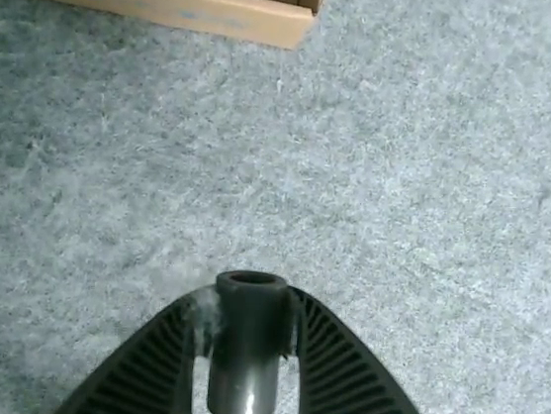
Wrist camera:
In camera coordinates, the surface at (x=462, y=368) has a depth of 11.7 in.
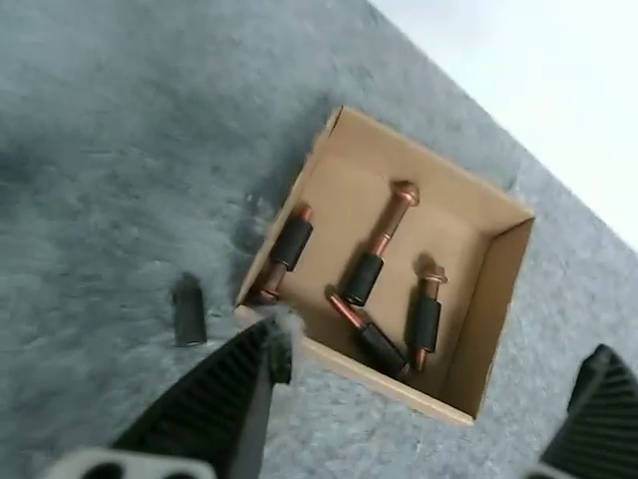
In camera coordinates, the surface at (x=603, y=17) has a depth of 11.4 in.
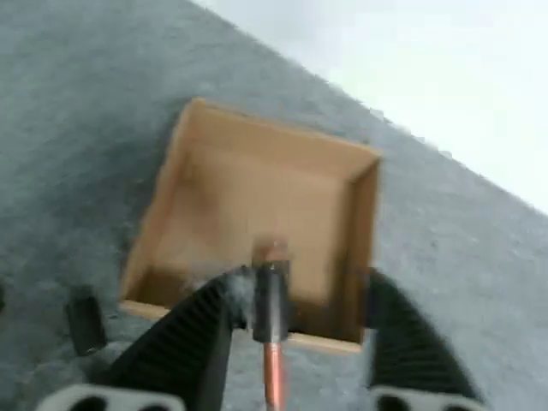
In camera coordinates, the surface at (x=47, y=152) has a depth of 11.9 in.
